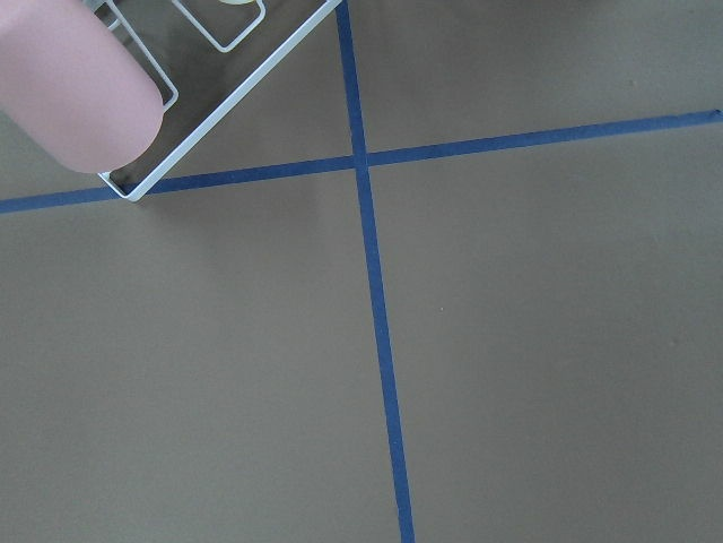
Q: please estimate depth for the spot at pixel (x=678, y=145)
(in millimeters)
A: about 383 millimeters
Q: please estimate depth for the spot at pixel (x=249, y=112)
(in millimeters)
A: about 390 millimeters
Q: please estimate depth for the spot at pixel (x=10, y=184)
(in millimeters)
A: about 389 millimeters
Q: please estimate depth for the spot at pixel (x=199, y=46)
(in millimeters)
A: about 390 millimeters
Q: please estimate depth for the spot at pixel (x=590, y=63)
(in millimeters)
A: about 387 millimeters
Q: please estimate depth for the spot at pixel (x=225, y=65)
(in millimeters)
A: about 390 millimeters
